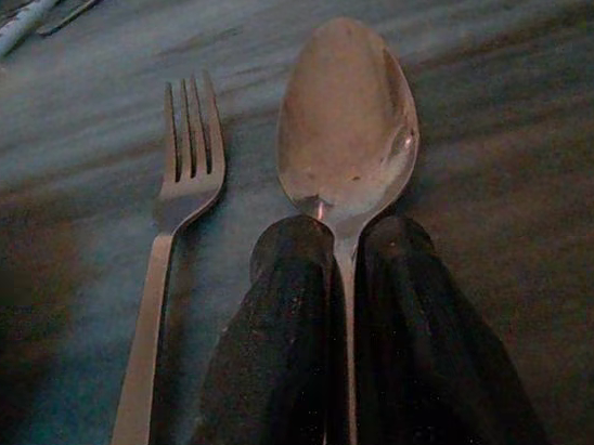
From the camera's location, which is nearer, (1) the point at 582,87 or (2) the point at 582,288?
(2) the point at 582,288

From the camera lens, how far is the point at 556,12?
0.137 m

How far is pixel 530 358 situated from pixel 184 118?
132 millimetres

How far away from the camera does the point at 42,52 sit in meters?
0.274

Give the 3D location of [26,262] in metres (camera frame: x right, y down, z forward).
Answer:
(-0.088, 0.013, 0.144)

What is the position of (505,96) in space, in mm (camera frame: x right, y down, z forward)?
(60, -36, 122)

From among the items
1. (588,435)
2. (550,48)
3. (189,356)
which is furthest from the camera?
(550,48)

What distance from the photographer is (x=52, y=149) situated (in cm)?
18.7

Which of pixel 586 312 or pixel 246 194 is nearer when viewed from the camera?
pixel 586 312

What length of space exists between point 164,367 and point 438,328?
69 mm

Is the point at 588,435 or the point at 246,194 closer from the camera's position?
the point at 588,435

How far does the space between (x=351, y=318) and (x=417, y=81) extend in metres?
0.081

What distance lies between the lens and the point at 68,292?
130 mm

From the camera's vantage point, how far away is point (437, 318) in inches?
2.55

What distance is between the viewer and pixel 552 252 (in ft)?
0.305

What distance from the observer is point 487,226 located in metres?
0.101

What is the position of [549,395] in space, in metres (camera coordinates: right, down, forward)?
(0.046, 0.032, 0.079)

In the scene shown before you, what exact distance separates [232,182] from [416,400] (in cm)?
8.8

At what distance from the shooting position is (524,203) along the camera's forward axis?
4.00 inches

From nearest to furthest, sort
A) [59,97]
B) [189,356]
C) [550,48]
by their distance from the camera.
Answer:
1. [189,356]
2. [550,48]
3. [59,97]

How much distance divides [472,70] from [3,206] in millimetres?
176

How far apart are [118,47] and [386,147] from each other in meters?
0.186

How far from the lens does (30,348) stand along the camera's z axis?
0.398 feet
